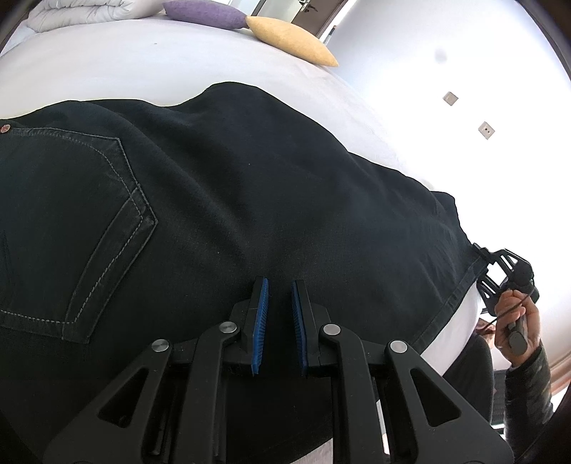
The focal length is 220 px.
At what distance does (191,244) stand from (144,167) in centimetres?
6.5

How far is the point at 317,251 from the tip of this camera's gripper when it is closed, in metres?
0.037

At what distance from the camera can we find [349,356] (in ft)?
0.201

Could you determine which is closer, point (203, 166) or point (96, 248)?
point (96, 248)

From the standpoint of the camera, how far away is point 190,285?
0.105m

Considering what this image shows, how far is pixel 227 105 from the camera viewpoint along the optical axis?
183 millimetres

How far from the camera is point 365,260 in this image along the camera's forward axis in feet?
0.514

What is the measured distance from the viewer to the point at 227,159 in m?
0.147

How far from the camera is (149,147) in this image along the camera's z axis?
12.9 cm

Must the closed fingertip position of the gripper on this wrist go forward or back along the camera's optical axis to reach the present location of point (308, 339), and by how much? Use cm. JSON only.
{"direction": "back", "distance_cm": 5.7}

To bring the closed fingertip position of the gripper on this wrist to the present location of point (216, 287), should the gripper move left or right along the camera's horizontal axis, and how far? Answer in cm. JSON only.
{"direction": "left", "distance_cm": 3.4}

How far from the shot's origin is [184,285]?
0.104m

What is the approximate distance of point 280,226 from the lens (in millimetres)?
143

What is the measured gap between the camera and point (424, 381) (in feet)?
0.155

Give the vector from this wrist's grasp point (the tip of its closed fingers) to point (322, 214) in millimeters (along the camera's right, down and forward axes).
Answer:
(31, -50, 29)

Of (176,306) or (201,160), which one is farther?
(201,160)

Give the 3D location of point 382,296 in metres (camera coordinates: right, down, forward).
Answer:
(0.075, 0.045, 0.147)

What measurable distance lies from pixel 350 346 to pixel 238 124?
184 mm

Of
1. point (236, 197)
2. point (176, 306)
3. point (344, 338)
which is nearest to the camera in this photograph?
point (344, 338)

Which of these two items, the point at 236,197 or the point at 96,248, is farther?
the point at 236,197

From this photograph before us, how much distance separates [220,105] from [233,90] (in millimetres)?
38

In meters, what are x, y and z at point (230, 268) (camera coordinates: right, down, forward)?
(-0.028, 0.018, 0.117)

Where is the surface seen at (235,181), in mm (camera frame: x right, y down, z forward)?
(-30, -36, 143)

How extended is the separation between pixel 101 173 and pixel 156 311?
0.096 m

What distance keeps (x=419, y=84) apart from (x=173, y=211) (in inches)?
69.16

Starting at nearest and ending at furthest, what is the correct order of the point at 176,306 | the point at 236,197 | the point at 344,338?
the point at 344,338
the point at 176,306
the point at 236,197

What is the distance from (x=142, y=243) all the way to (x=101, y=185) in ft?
0.167
